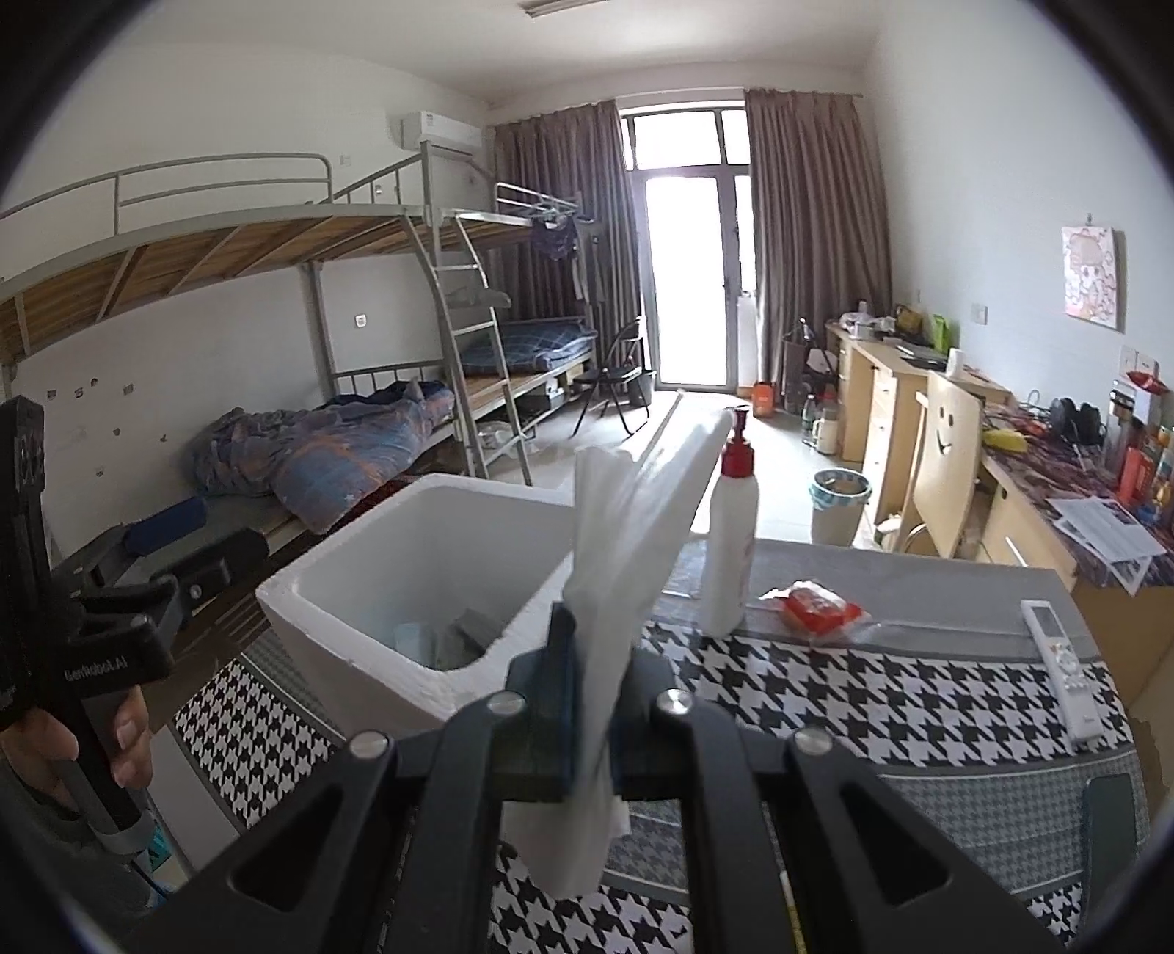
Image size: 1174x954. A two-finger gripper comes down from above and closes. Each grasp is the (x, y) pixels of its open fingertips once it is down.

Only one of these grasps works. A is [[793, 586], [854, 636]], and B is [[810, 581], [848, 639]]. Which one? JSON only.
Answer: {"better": "A", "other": "slips"}

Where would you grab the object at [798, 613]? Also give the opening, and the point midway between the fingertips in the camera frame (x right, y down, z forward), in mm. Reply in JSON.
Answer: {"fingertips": [[779, 586], [825, 646]], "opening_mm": 90, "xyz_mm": [199, 106, 376]}

